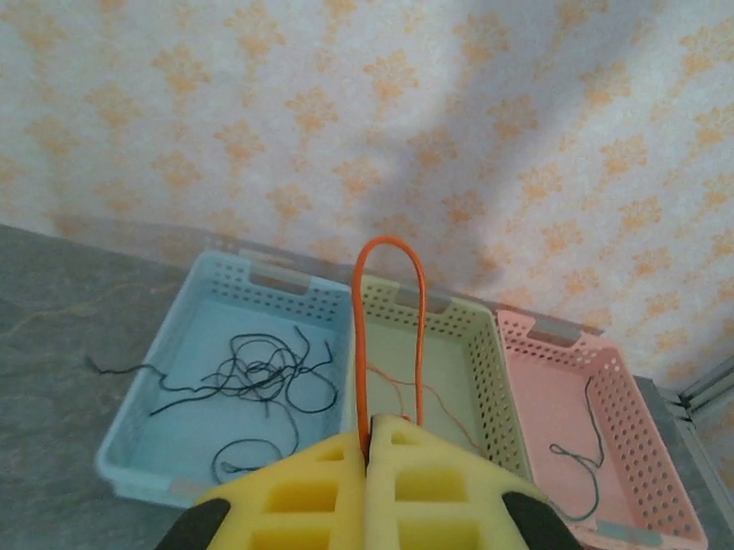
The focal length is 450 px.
Q1. Would the pale blue basket at x=161, y=350 be more than 600 mm from the camera in this shot?
A1. No.

Q2. I want to know how far the surface at x=320, y=224 is from the camera. (Unit: mm) Number only.
A2. 598

Q3. Give the depth of the lime-green basket at x=498, y=378 relative to the camera. (Unit: mm) Number only.
A3. 590

Q4. For this image, determine the depth of the pink basket at x=539, y=378. (Unit: mm) Number only.
A4. 703

Q5. I'm trying to tell which is farther from the camera, the surface at x=157, y=507 or the surface at x=149, y=285.
A5. surface at x=149, y=285

